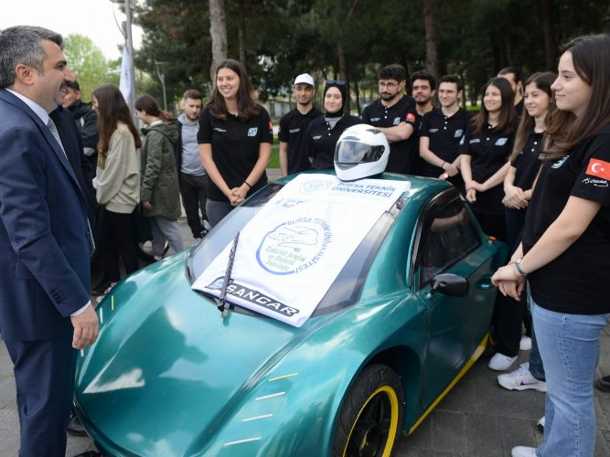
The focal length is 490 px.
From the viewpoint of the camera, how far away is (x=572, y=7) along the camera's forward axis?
1951cm

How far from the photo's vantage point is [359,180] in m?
2.98

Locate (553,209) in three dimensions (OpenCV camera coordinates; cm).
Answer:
(102, -8, 199)

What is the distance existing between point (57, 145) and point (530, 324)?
3402mm

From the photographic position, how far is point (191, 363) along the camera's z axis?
83.1 inches

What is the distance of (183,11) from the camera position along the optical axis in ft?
65.7

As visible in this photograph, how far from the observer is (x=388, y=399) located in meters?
2.24

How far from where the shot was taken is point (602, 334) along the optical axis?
12.9 ft

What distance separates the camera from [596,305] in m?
1.94

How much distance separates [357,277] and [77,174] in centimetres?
166

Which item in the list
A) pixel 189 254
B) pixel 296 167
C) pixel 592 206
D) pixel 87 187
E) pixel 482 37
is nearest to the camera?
pixel 592 206

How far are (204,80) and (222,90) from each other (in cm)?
2349

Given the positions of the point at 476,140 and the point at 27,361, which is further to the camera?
the point at 476,140

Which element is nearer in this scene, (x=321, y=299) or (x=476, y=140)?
(x=321, y=299)

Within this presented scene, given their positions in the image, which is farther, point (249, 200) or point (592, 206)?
point (249, 200)

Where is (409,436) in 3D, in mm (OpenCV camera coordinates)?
(569, 1136, 2664)

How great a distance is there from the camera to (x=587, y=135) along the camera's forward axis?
6.08 ft

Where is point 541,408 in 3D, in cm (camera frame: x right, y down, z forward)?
(144, 110, 296)

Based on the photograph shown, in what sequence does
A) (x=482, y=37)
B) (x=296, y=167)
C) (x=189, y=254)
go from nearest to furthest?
(x=189, y=254) < (x=296, y=167) < (x=482, y=37)

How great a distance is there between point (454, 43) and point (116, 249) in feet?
74.0

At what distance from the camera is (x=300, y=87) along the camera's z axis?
5.04 meters

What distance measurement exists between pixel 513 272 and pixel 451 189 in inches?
42.8

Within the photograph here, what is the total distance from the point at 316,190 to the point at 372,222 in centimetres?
50
